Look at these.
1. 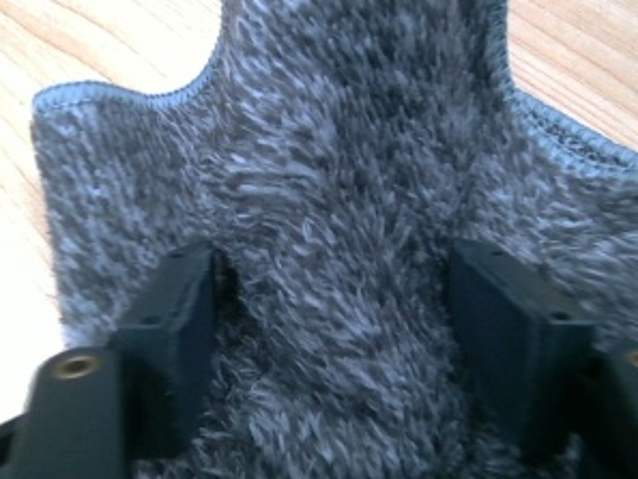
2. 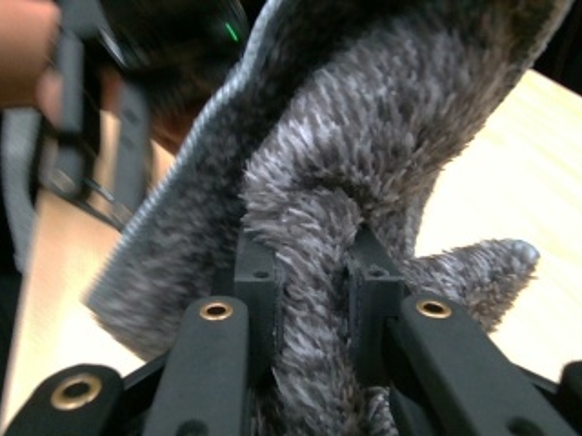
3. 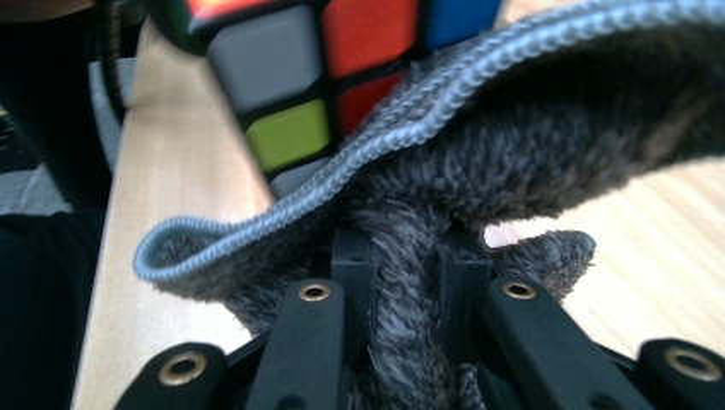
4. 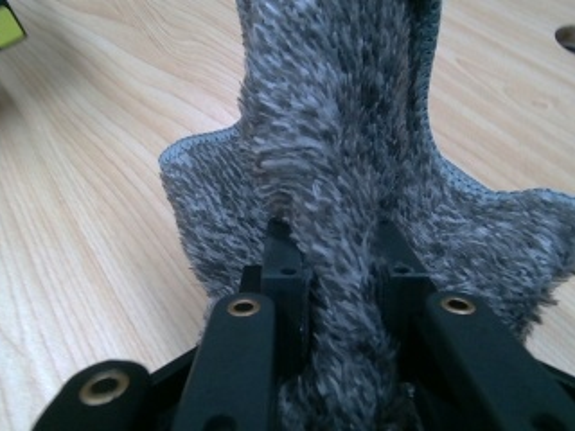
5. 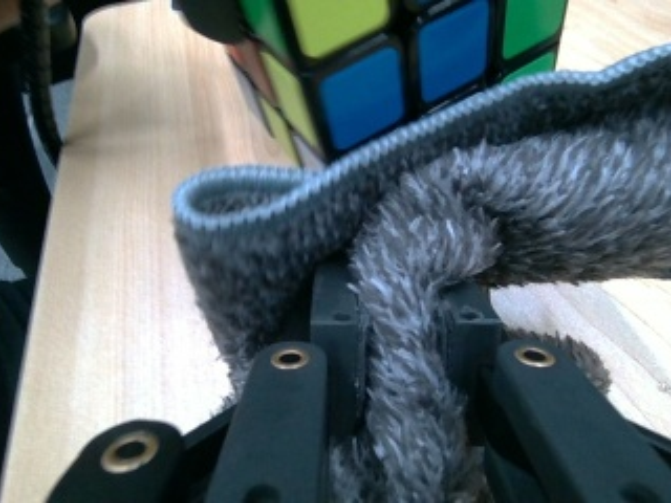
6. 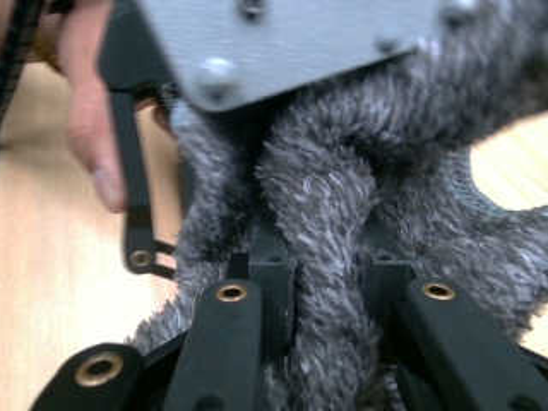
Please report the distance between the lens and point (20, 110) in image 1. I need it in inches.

5.2 inches.

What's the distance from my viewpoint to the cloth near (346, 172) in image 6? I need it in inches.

3.3 inches.

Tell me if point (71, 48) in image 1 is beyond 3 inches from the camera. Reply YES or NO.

YES.

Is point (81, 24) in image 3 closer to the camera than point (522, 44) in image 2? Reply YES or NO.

NO.

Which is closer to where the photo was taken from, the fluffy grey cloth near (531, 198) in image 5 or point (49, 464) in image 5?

The fluffy grey cloth near (531, 198) in image 5.

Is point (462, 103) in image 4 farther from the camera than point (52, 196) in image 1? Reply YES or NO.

YES.

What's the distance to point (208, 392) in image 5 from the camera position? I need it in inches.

6.8 inches.

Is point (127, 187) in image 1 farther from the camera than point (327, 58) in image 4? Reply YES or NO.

YES.

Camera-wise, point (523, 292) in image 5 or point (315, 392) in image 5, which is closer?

Point (315, 392) in image 5.

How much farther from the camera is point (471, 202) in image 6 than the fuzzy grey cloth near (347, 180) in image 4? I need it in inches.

1.3 inches.

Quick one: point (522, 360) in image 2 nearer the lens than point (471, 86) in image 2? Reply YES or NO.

NO.

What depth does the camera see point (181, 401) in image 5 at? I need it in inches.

6.8 inches.

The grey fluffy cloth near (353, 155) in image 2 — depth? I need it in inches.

3.3 inches.

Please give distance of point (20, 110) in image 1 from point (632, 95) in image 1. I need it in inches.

7.3 inches.

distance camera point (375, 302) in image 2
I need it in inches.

3.0 inches.

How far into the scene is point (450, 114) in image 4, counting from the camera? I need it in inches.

9.2 inches.

